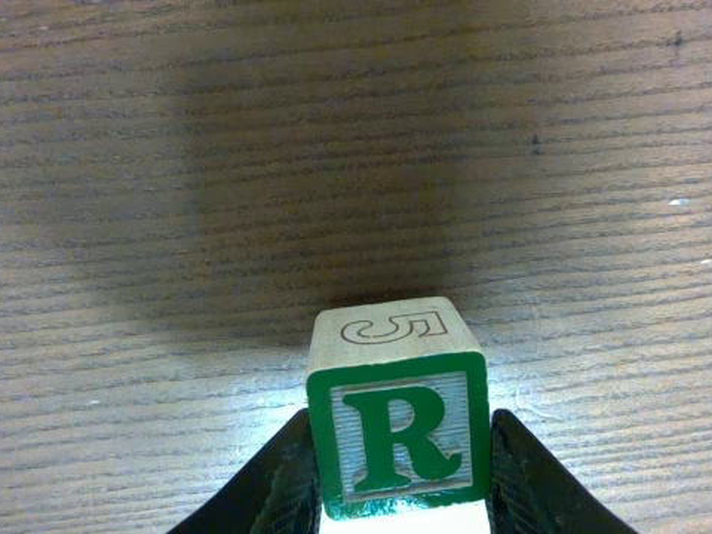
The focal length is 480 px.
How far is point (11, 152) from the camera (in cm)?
9.7
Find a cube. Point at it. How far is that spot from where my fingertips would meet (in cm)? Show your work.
Where the fingertips would meet: pixel (393, 438), depth ≈ 9.5 cm
Cube: pixel (396, 384), depth ≈ 8.0 cm
Ahead = object depth - fingertip depth = 8.0 - 9.5 = -1.5 cm
Right of the fingertips ≈ 0.1 cm
Down from the fingertips ≈ -1.4 cm
Distance = √(ahead² + right² + down²) = √((-1.5)² + 0.1² + (-1.4)²) = 2.1 cm
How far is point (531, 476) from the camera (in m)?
0.067
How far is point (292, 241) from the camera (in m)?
0.107
